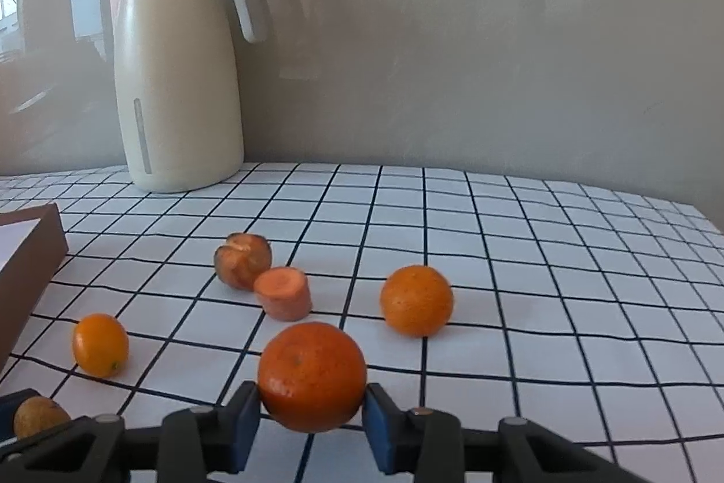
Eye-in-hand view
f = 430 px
Q1. To grasp the larger mandarin, what opening width is needed?
A1. 3.6 cm, roughly.

